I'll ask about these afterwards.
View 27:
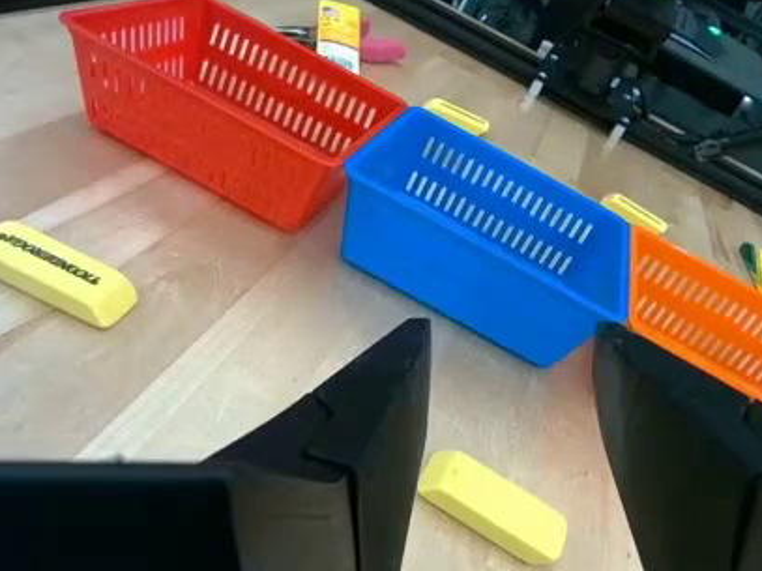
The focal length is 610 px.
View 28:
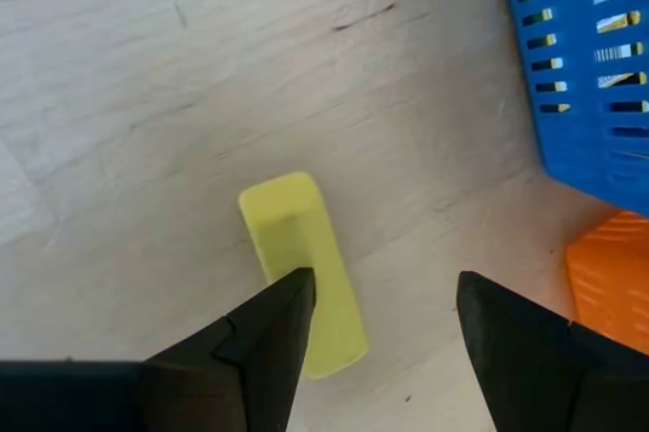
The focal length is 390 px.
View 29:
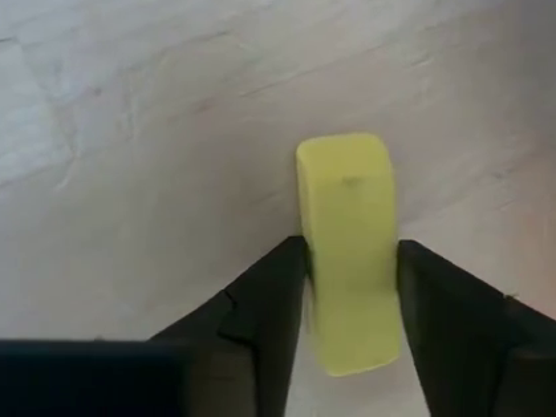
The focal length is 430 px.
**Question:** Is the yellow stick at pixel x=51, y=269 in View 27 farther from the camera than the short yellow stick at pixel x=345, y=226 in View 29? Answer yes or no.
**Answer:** Yes

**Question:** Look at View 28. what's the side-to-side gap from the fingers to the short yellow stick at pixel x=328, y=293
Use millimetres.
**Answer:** 15 left

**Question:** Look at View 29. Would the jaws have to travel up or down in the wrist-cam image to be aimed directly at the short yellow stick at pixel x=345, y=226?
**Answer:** up

